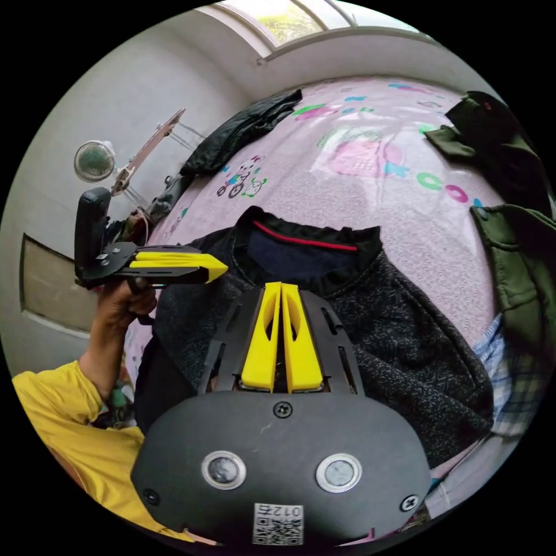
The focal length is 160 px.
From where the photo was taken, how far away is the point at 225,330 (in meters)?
0.078

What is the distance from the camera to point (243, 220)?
234 millimetres

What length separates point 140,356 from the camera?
369mm

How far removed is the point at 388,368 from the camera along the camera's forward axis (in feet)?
0.326

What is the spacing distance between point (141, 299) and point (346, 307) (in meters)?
0.251

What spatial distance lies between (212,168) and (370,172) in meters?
0.480

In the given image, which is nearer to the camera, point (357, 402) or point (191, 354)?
point (357, 402)

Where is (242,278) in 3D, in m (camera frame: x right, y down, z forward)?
(-0.045, -0.006, 0.214)

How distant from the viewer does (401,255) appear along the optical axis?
0.138m

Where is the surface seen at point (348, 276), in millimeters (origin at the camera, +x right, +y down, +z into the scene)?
(68, -7, 145)

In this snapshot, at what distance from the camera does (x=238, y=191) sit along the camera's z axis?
0.336m

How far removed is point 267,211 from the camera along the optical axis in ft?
0.838

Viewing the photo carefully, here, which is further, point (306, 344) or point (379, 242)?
point (379, 242)

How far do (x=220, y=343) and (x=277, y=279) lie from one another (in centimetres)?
12.9

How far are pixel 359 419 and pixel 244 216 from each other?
0.828 ft

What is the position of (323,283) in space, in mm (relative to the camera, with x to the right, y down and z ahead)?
(47, 0, 161)

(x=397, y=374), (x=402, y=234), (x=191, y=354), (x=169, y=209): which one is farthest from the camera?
(x=169, y=209)

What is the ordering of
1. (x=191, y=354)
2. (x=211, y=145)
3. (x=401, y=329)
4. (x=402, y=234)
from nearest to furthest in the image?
(x=401, y=329) → (x=402, y=234) → (x=191, y=354) → (x=211, y=145)

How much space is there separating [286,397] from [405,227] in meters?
0.199

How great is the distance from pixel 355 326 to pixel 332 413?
0.350 ft

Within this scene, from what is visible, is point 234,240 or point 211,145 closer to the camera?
point 234,240

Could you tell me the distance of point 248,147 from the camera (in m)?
0.436

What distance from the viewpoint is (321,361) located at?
0.065 m
